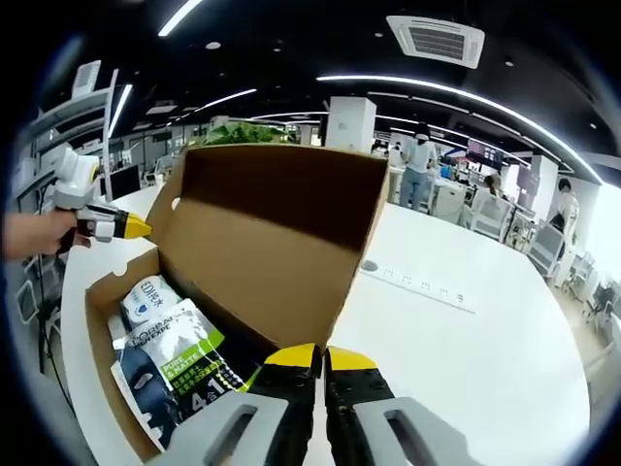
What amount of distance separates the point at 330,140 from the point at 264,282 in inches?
221.09

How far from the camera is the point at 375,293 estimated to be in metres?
0.348

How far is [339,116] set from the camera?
15.093ft

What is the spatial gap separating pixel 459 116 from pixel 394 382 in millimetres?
6377

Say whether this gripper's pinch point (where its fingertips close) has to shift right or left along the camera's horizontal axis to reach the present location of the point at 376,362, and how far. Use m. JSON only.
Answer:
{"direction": "right", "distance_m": 0.061}

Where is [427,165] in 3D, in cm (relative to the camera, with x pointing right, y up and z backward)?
(136.3, 108.2, -219.0)

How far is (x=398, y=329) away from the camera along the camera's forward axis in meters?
0.277

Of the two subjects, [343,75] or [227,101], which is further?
[227,101]

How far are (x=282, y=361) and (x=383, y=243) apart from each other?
0.485 meters

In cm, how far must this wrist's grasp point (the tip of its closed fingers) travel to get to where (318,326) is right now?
2.6

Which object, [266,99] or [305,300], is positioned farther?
[266,99]

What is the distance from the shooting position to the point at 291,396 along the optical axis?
6.2 cm

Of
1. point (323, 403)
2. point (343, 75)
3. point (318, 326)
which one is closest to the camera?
point (318, 326)

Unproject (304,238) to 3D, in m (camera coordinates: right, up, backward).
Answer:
(-0.014, 0.011, -0.181)

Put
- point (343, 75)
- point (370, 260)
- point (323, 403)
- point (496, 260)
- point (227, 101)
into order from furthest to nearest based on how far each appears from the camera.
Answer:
point (227, 101) → point (343, 75) → point (496, 260) → point (370, 260) → point (323, 403)

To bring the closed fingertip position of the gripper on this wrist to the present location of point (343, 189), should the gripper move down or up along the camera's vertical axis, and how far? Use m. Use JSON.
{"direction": "up", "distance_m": 0.106}

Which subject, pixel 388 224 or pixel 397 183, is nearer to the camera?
pixel 388 224

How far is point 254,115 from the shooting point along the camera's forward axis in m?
5.226

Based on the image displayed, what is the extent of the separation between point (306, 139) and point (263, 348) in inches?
252.29

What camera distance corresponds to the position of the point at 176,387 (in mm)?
109

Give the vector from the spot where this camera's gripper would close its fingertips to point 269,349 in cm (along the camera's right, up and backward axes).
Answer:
(-5.3, -2.6, -2.2)

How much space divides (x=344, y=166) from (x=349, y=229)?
0.052 meters

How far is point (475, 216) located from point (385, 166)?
2710mm

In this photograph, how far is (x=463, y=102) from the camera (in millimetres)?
2927

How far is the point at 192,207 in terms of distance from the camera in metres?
0.244

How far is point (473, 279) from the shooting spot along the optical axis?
40.6cm

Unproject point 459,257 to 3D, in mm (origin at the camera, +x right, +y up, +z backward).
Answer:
(407, -21, -500)
